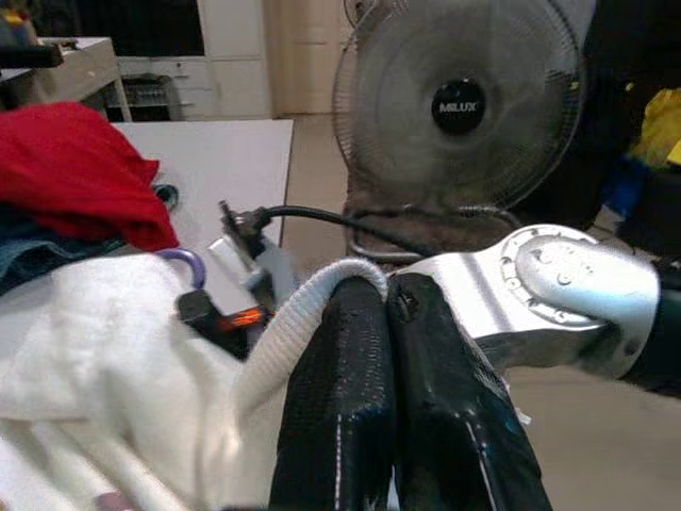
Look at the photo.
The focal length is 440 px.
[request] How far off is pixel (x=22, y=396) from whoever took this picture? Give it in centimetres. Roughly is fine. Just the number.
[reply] 16
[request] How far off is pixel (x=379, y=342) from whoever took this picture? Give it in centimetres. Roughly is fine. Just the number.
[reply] 7
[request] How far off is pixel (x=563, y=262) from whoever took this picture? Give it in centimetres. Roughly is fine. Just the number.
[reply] 19
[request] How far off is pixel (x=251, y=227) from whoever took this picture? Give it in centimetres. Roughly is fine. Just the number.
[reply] 22
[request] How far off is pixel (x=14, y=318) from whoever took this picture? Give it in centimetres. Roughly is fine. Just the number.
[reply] 36
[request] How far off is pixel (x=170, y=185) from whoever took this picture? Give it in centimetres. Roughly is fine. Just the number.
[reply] 53
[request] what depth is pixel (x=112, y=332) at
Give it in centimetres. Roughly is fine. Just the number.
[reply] 16
